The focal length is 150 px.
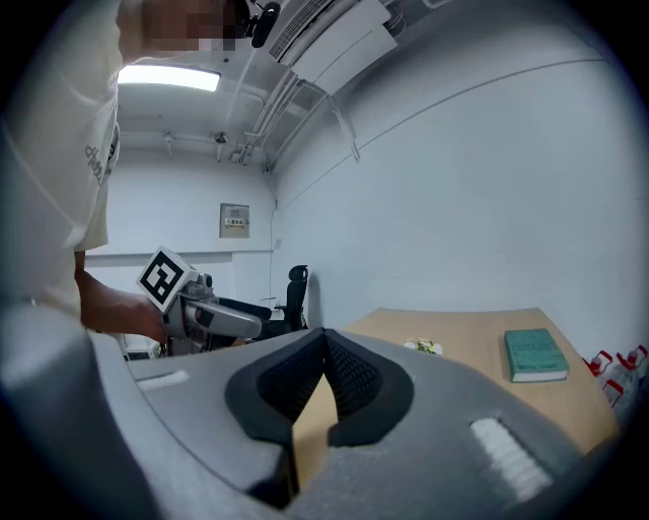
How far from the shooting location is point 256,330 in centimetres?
16.1

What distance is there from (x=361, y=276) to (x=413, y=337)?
0.723 m

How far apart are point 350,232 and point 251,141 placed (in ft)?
6.549

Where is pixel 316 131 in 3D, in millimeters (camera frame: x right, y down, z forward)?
(-92, -1567, 1591)

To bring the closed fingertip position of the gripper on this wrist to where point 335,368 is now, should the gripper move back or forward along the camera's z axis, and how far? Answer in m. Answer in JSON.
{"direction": "back", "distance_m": 0.019}

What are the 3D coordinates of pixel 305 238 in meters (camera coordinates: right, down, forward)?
(-0.225, -0.240, 1.842)

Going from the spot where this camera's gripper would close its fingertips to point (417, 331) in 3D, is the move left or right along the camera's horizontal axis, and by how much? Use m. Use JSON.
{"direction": "right", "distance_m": 0.432}

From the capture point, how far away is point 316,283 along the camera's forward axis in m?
1.722

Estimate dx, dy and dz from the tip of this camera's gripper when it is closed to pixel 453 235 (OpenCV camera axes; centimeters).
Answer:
(75.5, -18.5, 62.4)

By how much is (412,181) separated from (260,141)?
7.173 feet

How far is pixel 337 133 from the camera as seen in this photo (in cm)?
135.8

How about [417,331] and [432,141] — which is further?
[432,141]

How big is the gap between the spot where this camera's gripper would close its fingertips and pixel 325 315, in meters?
1.635

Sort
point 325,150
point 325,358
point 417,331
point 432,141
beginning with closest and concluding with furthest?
point 325,358 → point 417,331 → point 432,141 → point 325,150

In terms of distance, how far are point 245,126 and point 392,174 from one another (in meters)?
2.183

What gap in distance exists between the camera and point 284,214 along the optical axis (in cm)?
225.6

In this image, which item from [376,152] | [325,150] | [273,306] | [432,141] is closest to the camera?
[432,141]

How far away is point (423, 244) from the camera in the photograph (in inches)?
34.41

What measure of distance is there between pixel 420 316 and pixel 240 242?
233.7cm

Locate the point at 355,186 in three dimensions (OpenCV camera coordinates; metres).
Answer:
(0.270, -0.623, 1.253)

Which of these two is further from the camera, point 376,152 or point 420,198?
point 376,152

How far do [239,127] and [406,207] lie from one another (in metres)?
2.453

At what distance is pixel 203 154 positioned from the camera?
179.1 cm

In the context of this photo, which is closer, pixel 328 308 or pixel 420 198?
pixel 420 198

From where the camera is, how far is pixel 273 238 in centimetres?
242.6

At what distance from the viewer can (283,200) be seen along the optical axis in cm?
225.5

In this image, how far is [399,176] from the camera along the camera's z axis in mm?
955
